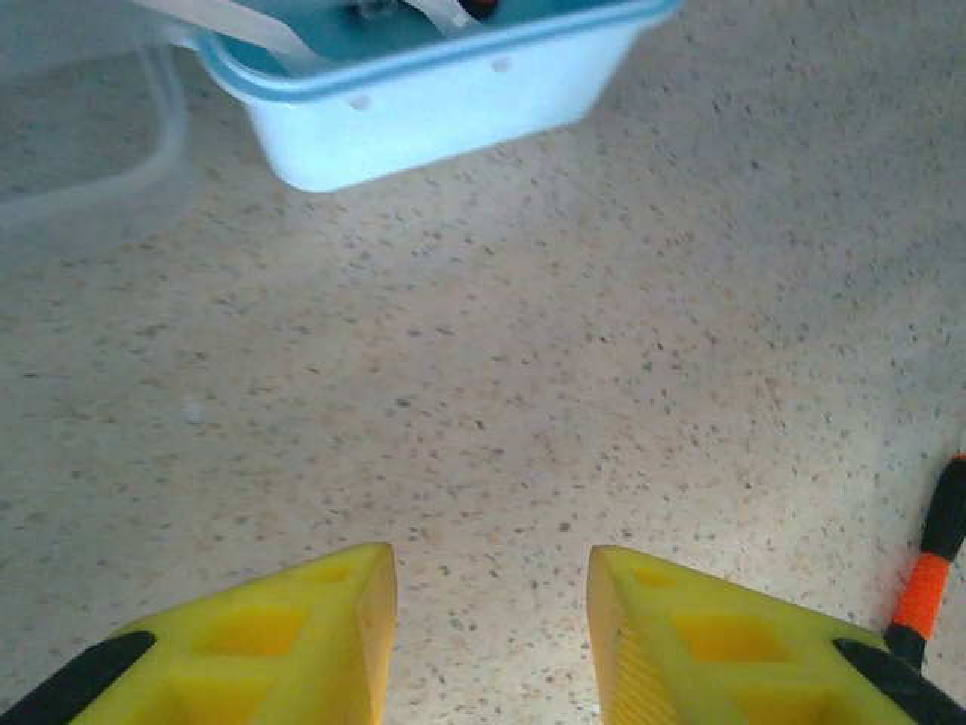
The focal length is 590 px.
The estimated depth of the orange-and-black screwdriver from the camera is 23.0 cm.
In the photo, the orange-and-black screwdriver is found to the right of the gripper.
